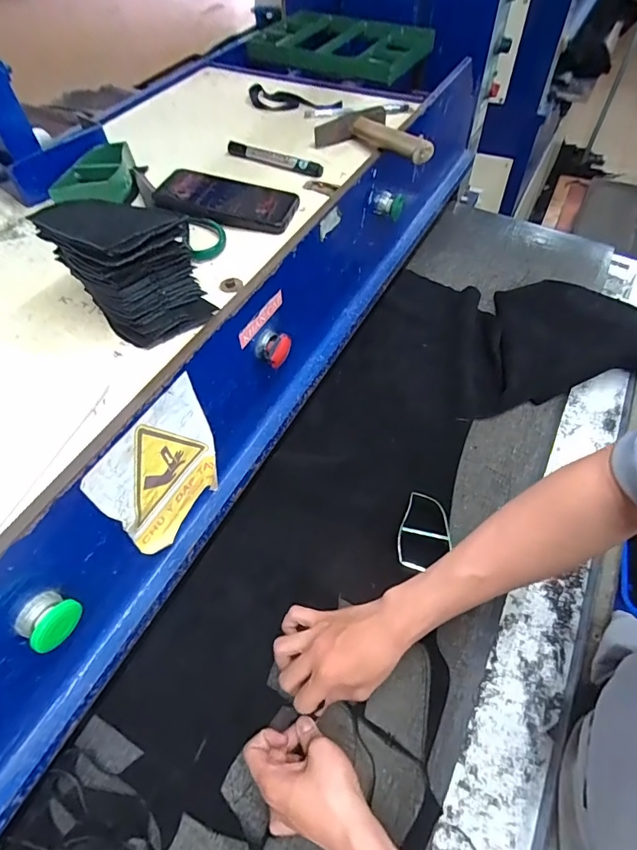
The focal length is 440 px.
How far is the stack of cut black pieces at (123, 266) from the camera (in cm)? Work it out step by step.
Edges: (78, 200), (182, 333)
Real span parallel to the image plane: about 14.8 cm
Apparent span = sqrt((182 - 78)^2 + (333 - 200)^2) = 169 px
Depth = focal length * real span / apparent span = 440 * 14.8 / 169 = 38.5 cm
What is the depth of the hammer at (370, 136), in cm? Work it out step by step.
Edges: (314, 128), (434, 148)
Real span parallel to the image plane: about 16.0 cm
Apparent span = sqrt((434 - 314)^2 + (148 - 128)^2) = 122 px
Depth = focal length * real span / apparent span = 440 * 16.0 / 122 = 57.7 cm
